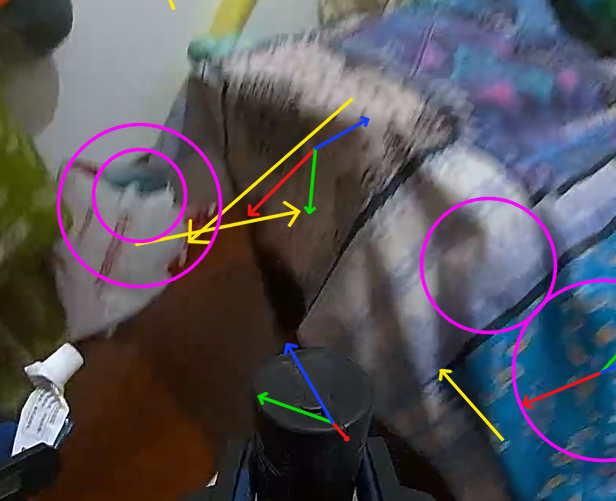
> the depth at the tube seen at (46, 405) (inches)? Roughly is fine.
7 inches
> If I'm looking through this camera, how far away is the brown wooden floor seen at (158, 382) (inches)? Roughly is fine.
30 inches
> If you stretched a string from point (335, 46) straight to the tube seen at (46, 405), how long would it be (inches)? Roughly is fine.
15 inches
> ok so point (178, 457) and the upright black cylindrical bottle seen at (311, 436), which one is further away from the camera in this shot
point (178, 457)
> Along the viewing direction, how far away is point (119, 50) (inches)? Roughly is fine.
35 inches
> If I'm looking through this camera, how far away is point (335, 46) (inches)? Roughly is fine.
17 inches
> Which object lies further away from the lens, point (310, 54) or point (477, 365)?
point (310, 54)
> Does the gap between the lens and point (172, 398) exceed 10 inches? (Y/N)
Y
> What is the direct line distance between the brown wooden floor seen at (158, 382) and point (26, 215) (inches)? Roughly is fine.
15 inches
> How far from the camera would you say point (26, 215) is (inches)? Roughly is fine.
20 inches
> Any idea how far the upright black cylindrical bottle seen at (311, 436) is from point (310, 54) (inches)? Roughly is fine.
16 inches
